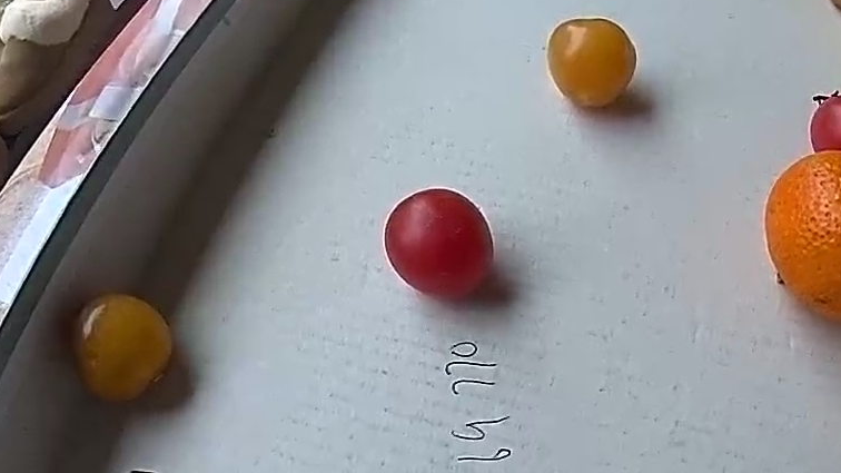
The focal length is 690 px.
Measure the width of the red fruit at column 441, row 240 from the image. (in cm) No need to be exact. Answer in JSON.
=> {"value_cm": 2}
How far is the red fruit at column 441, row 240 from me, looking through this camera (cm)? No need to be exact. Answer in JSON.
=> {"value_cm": 14}
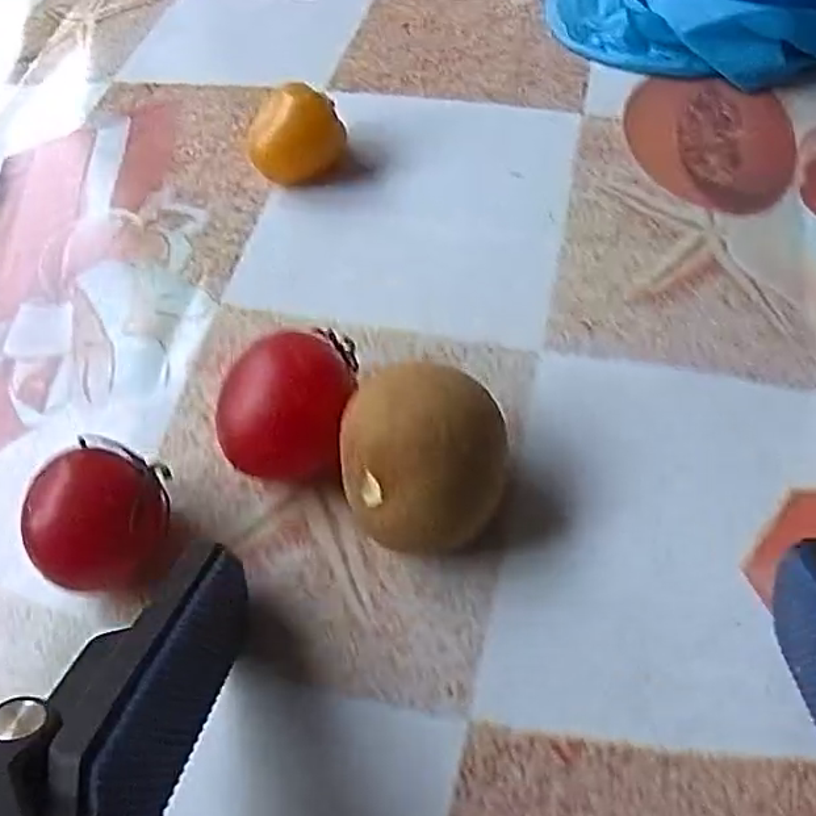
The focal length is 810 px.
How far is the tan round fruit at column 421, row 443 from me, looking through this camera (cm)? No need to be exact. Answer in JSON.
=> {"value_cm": 11}
